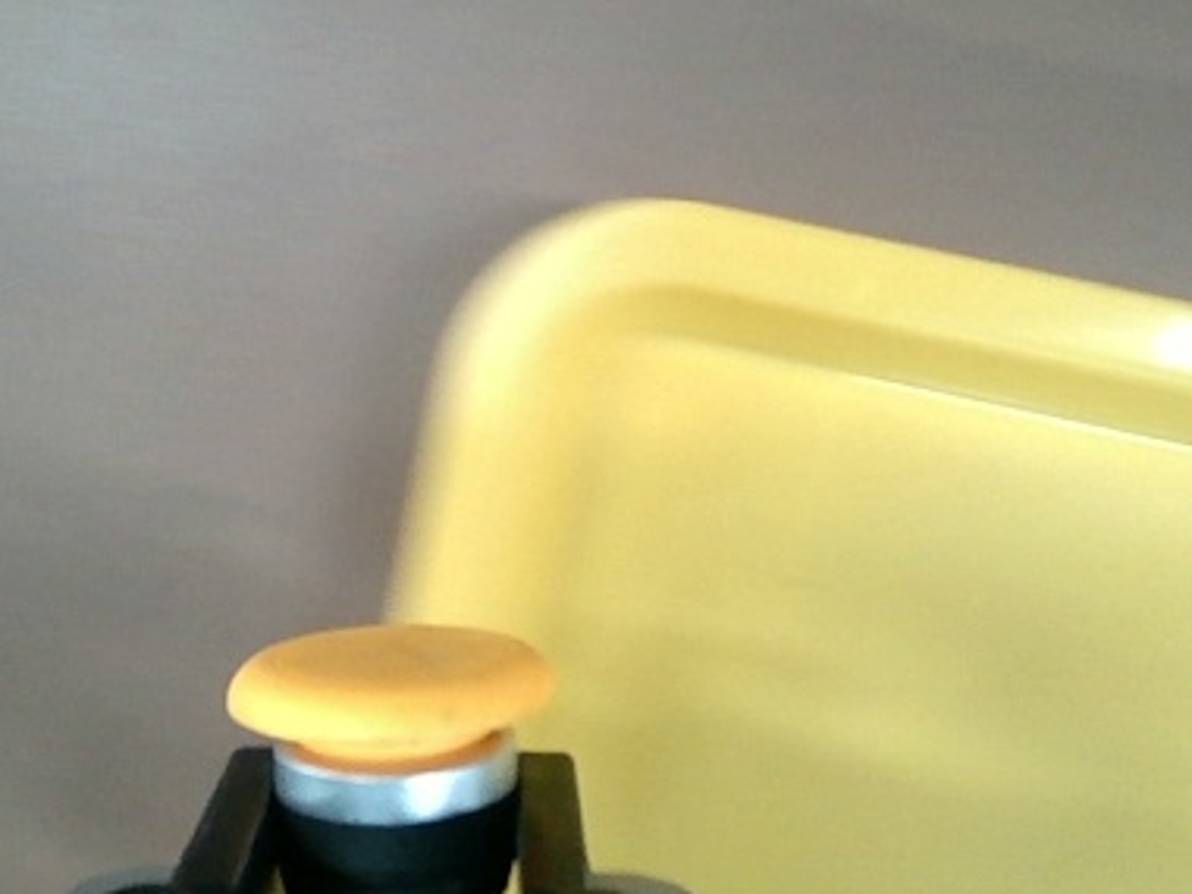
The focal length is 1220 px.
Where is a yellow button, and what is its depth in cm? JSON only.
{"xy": [387, 701], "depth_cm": 14.2}
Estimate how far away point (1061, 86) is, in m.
0.230
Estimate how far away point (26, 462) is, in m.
0.249
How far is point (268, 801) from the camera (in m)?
0.145
